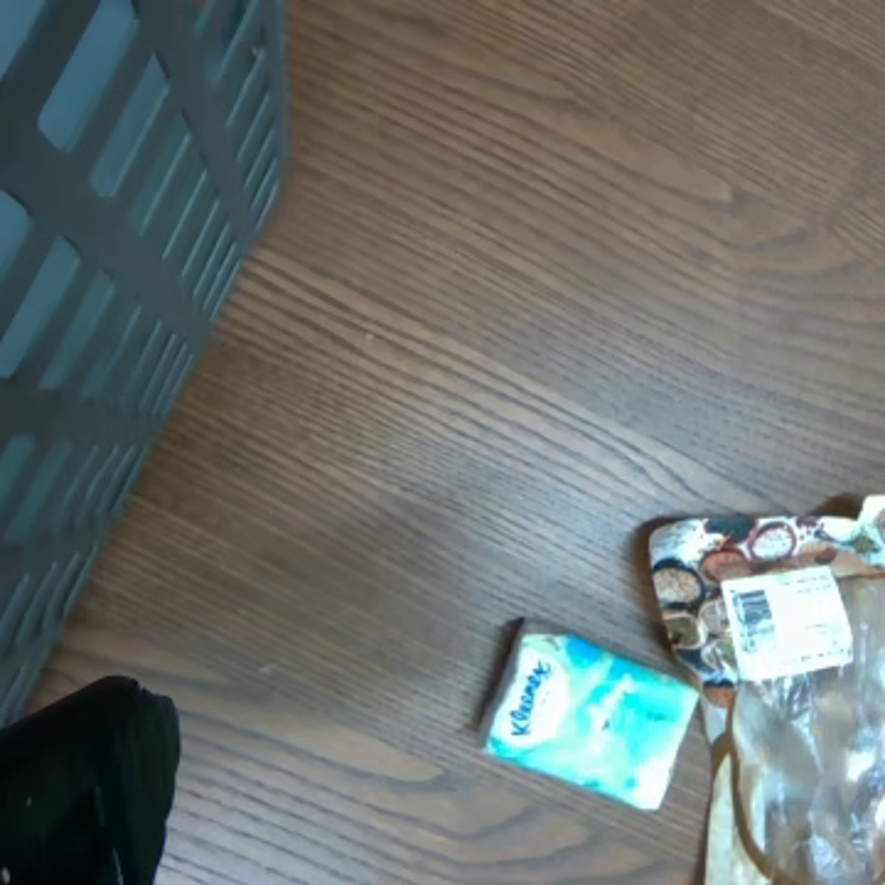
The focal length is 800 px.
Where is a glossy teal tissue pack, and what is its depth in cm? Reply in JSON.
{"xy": [588, 714], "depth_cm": 30.9}
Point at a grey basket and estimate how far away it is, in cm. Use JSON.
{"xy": [20, 345], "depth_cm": 15.7}
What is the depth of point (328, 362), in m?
0.330
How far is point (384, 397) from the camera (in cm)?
33.3
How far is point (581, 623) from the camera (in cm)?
34.1
